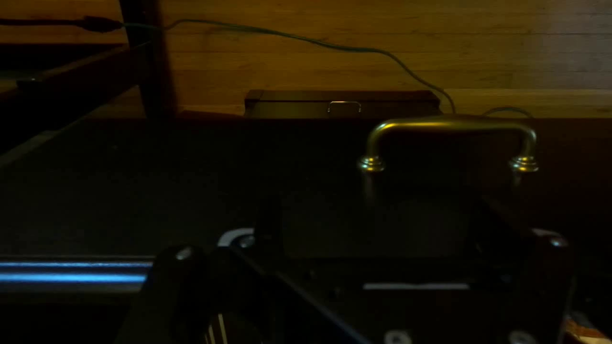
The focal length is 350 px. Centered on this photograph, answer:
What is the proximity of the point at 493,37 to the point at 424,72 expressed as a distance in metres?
0.239

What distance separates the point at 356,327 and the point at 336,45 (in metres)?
1.249

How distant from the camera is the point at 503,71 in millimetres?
1213

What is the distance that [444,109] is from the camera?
126.5 centimetres

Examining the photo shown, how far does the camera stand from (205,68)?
49.35 inches

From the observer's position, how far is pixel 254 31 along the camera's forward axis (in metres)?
1.205

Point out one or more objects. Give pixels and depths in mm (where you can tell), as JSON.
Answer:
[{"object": "brass handle", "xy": [450, 125], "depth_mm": 208}, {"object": "cable", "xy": [334, 47]}]

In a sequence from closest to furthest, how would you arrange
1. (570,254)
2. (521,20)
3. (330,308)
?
(330,308)
(570,254)
(521,20)

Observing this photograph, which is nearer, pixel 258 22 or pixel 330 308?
pixel 330 308

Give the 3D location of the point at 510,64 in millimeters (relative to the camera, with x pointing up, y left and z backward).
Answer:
(373, -692, -1204)

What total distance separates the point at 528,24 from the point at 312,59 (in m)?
0.715

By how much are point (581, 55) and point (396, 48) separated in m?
0.620

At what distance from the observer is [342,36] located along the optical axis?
1.212 m

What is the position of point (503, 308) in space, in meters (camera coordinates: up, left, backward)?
(-0.030, -0.044, -0.079)

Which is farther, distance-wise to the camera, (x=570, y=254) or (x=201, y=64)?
(x=201, y=64)

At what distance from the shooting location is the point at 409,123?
0.208m

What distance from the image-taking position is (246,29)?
120.1cm

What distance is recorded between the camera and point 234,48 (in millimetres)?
1232
